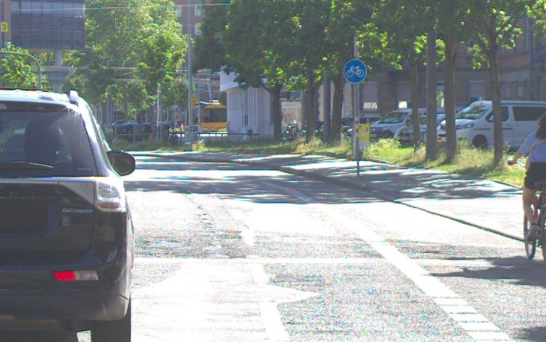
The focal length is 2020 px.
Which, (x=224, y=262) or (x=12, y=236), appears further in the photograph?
(x=224, y=262)

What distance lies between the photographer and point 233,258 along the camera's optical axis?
22.3 meters

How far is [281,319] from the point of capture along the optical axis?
15899 millimetres

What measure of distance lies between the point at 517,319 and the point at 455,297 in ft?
5.74

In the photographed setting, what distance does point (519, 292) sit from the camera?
18.5 m

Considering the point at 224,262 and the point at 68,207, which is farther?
the point at 224,262

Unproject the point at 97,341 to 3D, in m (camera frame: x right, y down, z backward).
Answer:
(-1.00, 0.96, -11.47)

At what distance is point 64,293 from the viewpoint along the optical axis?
11.2 meters

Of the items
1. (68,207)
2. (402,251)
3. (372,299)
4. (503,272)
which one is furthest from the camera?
(402,251)

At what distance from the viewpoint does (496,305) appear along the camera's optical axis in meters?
17.1

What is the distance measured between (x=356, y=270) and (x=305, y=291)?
2.96 m

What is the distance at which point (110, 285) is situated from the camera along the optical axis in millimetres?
11216

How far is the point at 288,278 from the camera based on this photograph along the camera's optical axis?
19818 millimetres

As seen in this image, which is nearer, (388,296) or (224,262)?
(388,296)

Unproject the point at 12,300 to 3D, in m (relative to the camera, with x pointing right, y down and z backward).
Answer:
(-1.41, 0.70, -11.00)

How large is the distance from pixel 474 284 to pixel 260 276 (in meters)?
2.14

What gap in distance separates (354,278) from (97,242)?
8.88 m

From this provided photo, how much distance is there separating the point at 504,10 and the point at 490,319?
3261 centimetres

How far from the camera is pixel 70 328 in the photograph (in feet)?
36.6

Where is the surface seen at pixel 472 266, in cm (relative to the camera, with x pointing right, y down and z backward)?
(216, 103, -2194)

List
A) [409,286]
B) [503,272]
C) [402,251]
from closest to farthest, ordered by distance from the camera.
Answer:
[409,286], [503,272], [402,251]

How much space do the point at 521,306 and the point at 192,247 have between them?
7897mm

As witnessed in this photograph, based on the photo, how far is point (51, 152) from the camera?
1119 centimetres
